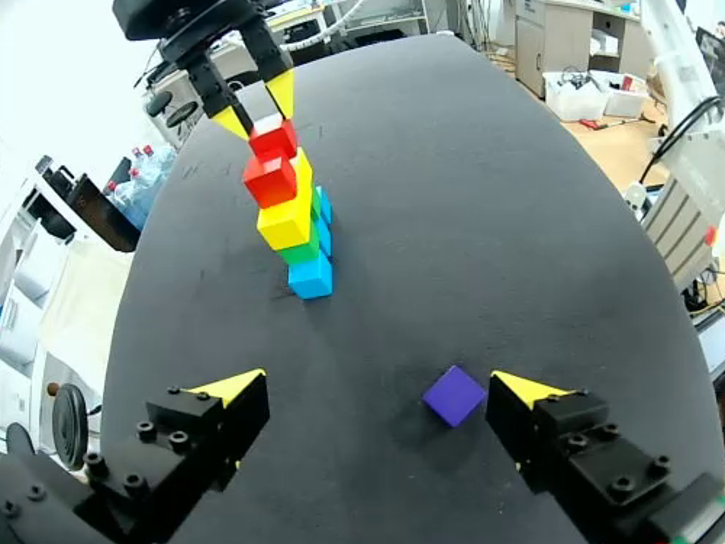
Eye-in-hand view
[INFO] point-to-point distance the spot at pixel (177, 92)–the purple cube located at (453, 395): 3520 mm
[INFO] point-to-point distance the spot at pixel (215, 273)–the spot at pixel (122, 203): 1792 mm
[INFO] point-to-point distance the spot at pixel (158, 184)–the spot at pixel (403, 322): 1923 mm
[INFO] point-to-point distance the spot at pixel (226, 473)–the spot at pixel (277, 28): 2648 mm
[INFO] estimated depth of the spot at pixel (122, 203): 1441 mm
[INFO] more distant: the purple cube located at (453, 395) or the spot at pixel (177, 92): the spot at pixel (177, 92)
[INFO] camera-to-spot at pixel (403, 322) distance: 242 mm
